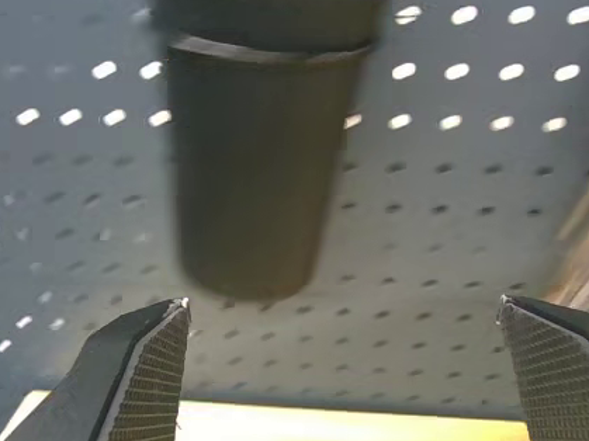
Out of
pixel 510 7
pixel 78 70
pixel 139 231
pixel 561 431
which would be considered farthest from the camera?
pixel 139 231

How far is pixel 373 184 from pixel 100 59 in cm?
14.1

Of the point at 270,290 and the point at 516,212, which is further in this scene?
the point at 516,212

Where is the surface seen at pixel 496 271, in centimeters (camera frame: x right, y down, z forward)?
(10.9, 2.8, 29.7)

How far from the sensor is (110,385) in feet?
0.226

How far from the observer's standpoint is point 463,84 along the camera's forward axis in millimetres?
244

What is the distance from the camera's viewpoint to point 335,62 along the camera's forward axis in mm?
179

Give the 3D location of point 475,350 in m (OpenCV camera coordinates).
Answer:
(0.111, 0.079, 0.331)

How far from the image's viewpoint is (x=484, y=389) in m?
0.347

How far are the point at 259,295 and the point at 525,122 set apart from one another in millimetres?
141

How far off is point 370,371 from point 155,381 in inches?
11.56

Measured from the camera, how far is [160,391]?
0.279 ft

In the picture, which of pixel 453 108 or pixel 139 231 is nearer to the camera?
pixel 453 108

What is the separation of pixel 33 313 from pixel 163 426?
12.51 inches

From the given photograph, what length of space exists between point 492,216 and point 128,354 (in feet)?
0.781

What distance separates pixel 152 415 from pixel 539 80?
0.726ft

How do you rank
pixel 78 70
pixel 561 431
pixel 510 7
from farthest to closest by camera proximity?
pixel 78 70 > pixel 510 7 > pixel 561 431

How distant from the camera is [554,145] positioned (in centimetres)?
25.3

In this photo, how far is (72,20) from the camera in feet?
0.834

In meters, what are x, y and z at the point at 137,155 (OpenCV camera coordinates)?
(-0.079, -0.033, 0.284)

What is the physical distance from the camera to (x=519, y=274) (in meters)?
0.295

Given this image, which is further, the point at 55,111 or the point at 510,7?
the point at 55,111

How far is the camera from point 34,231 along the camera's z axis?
32.3 centimetres
